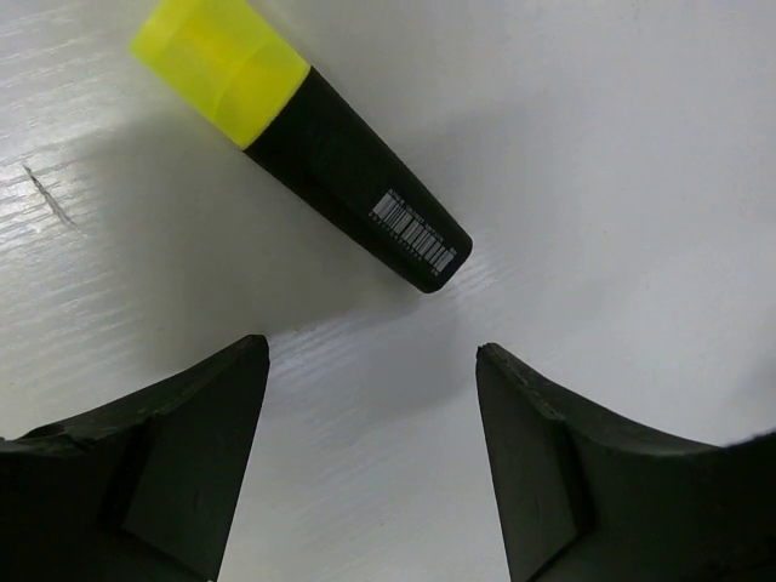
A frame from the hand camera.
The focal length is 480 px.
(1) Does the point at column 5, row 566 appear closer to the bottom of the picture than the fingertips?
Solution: yes
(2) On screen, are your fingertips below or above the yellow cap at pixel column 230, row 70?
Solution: below
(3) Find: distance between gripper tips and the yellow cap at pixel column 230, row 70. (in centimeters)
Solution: about 8.5 cm
